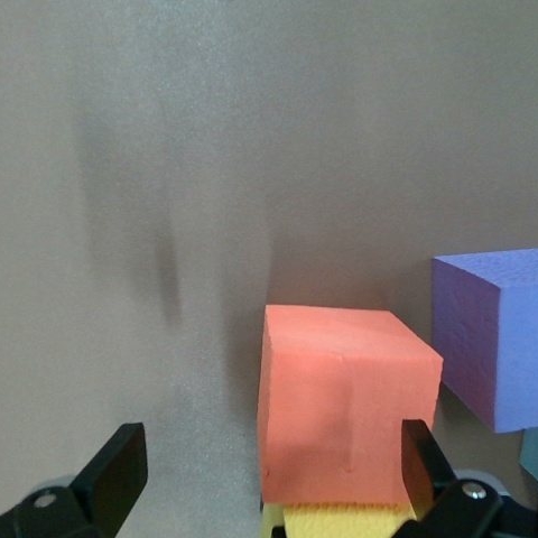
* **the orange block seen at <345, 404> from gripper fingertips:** 3.2 cm
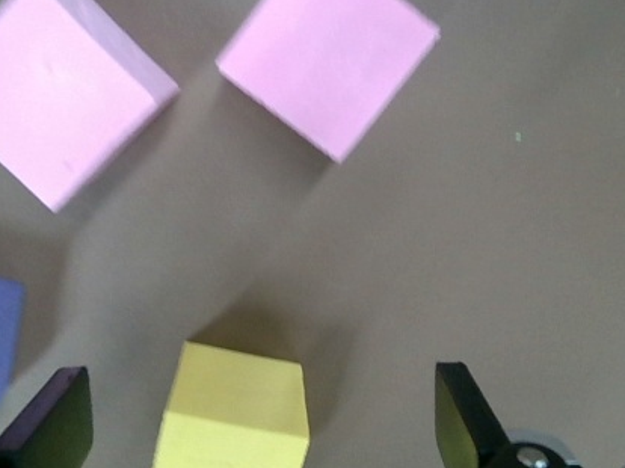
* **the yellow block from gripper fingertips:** 9.9 cm
